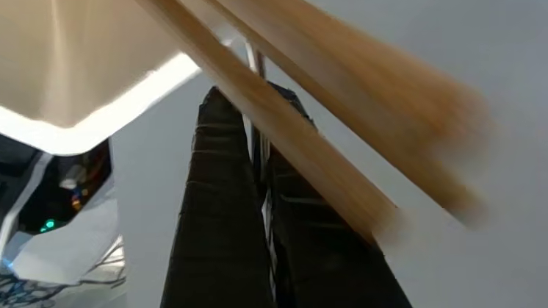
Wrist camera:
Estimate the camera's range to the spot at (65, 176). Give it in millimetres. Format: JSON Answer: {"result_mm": 774}
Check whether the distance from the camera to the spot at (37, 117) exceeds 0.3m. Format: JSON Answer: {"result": false}
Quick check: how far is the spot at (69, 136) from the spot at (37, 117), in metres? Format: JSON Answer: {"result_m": 0.012}
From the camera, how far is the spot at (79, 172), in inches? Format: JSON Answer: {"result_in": 30.0}
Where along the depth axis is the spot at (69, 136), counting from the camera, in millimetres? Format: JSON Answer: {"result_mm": 145}
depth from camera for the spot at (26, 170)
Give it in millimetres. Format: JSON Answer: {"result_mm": 687}
